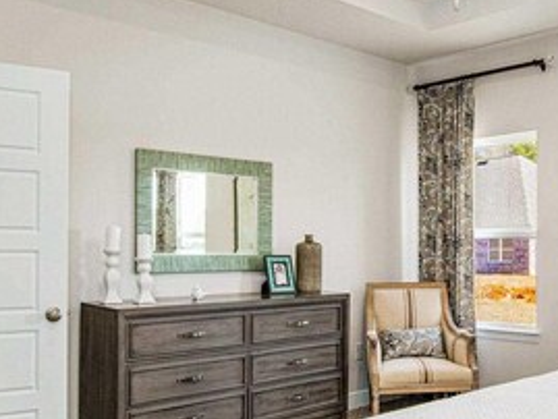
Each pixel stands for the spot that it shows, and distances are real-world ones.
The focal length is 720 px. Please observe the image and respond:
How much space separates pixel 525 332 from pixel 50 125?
132 inches

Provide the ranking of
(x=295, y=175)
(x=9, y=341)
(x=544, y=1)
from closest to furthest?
1. (x=9, y=341)
2. (x=544, y=1)
3. (x=295, y=175)

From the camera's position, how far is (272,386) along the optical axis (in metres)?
4.33

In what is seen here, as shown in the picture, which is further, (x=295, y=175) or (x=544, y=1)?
(x=295, y=175)

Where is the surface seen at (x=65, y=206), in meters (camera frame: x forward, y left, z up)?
(3.56, 0.97, 0.00)

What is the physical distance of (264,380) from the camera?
4.30 metres

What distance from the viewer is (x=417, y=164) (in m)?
5.79

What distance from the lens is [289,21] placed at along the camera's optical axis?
16.4 feet

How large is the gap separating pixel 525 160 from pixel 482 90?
0.65 meters

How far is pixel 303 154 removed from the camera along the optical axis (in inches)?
206

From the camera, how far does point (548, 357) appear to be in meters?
4.75

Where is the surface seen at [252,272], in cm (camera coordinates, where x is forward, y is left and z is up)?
(486, 16, -43)

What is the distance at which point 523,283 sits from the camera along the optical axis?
16.6ft

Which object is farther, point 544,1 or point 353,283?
point 353,283

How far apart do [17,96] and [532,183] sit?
11.2ft

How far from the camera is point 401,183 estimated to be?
5.83 metres

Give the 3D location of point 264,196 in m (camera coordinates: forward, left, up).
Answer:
(4.95, 0.08, 0.08)

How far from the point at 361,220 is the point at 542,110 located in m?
1.56

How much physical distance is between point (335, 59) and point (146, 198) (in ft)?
6.27

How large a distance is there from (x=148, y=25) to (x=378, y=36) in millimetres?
1614

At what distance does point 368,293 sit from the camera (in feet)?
16.9

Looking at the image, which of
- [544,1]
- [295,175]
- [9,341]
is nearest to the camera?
[9,341]

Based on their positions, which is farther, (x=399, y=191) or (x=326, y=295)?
(x=399, y=191)
